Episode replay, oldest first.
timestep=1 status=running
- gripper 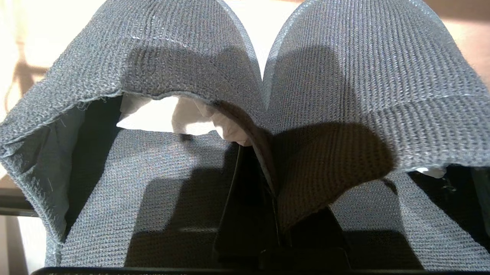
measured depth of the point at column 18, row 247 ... 289 millimeters
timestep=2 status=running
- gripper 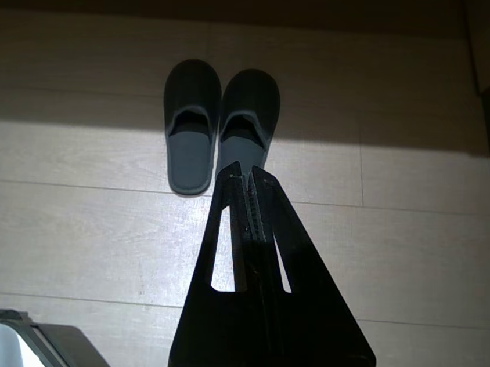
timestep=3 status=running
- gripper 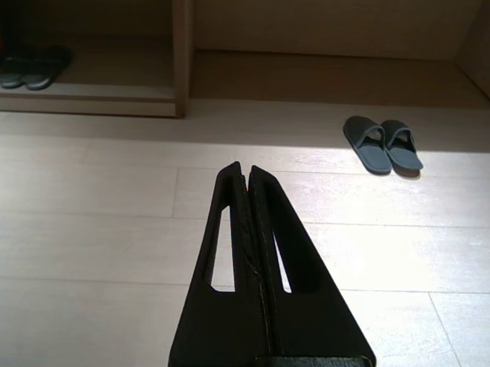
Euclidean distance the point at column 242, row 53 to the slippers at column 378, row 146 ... 758 millimeters
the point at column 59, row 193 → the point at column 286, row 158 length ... 667 millimeters
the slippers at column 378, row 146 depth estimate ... 1238 millimeters
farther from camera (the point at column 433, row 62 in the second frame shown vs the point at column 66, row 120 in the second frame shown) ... the point at column 433, row 62 in the second frame shown
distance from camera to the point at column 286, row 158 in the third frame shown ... 1174 millimeters
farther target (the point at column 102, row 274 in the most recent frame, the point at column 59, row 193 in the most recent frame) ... the point at column 59, row 193 in the most recent frame
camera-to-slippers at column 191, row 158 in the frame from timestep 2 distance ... 684 millimeters
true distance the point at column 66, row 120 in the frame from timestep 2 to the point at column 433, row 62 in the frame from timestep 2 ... 753 millimeters
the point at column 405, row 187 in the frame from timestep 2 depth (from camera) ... 715 millimeters
